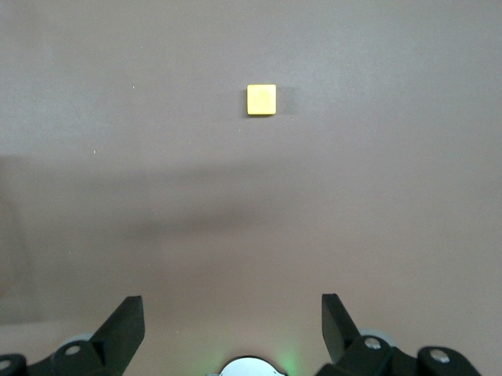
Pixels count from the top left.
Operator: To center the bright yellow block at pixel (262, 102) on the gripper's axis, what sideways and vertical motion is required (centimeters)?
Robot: right: 3.1 cm / up: 16.9 cm
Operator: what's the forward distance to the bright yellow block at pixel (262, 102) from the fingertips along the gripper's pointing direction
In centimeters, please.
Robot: ~39.5 cm
